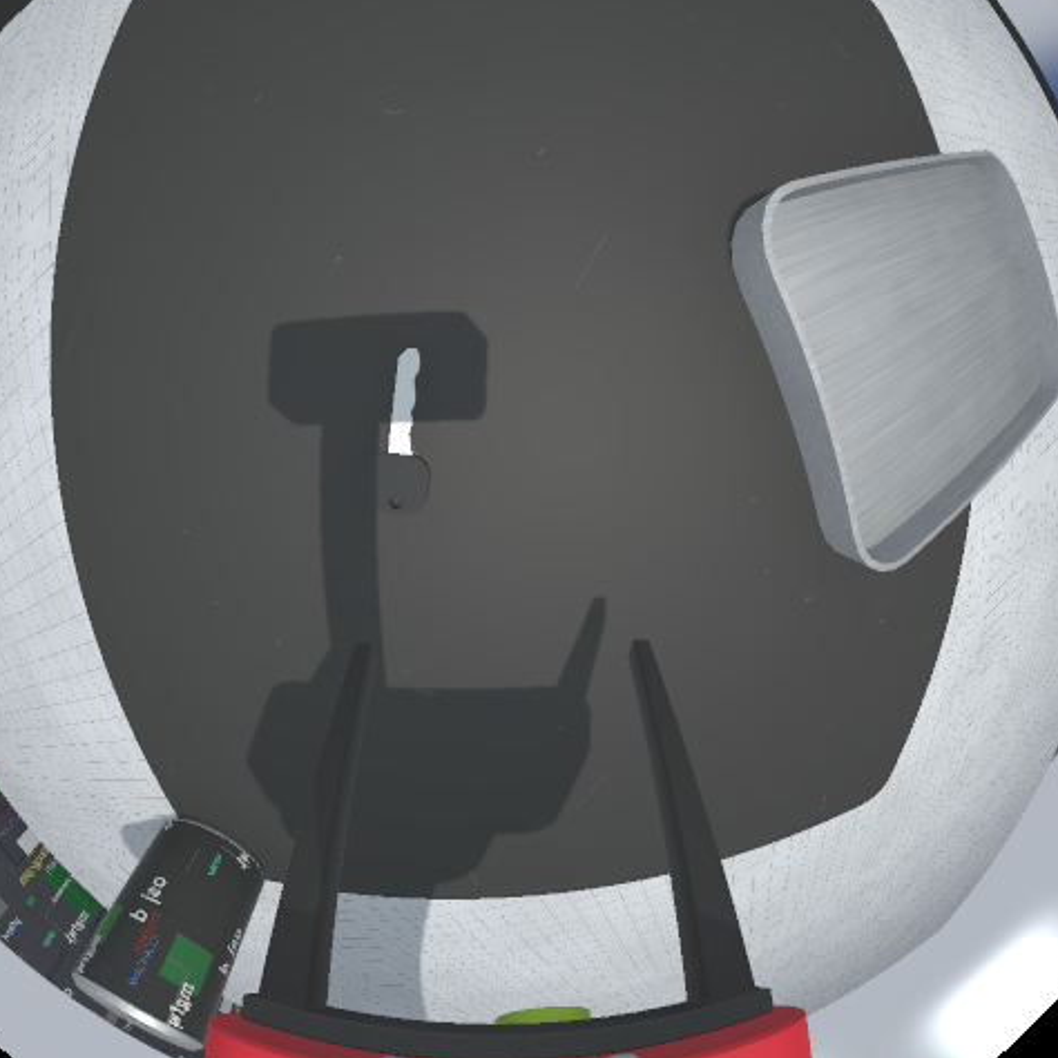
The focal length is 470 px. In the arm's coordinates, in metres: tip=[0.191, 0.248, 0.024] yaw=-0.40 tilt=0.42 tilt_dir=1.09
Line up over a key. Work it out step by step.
Key: at (400, 458)
Where the gripper would land: (498, 608)
Offset right in the picture ≈ -0.029 m
Offset up in the picture ≈ 0.050 m
Picture right, in the arm's axes = (cos(yaw), sin(yaw)) = (cos(-0.40), sin(-0.40)) = (0.921, -0.389)
Picture up, in the arm's axes = (-sin(yaw), cos(yaw)) = (0.389, 0.921)
Move = offset right × picture right + offset up × picture up = -0.029 × (0.921, -0.389) + 0.050 × (0.389, 0.921) = (-0.007, 0.057) m
Goal = tip + move = (0.191, 0.248) + (-0.007, 0.057) = (0.184, 0.305) m
Length of the move = √((-0.007)² + 0.057²) = 0.057 m
Already lined up (within 0.02 m)? 0.057 ≥ 0.02, so no
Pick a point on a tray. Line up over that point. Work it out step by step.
Tray: at (902, 338)
Where the gripper would land: (498, 608)
Offset right in the picture ≈ 0.167 m
Offset up in the picture ≈ 0.101 m
Picture right, in the arm's axes = (cos(yaw), sin(yaw)) = (cos(-0.40), sin(-0.40)) = (0.921, -0.389)
Picture up, in the arm's axes = (-sin(yaw), cos(yaw)) = (0.389, 0.921)
Move = offset right × picture right + offset up × picture up = 0.167 × (0.921, -0.389) + 0.101 × (0.389, 0.921) = (0.193, 0.028) m
Goal = tip + move = (0.191, 0.248) + (0.193, 0.028) = (0.384, 0.276) m
Length of the move = √(0.193² + 0.028²) = 0.195 m
Already lined up (within 0.02 m)? 0.195 ≥ 0.02, so no
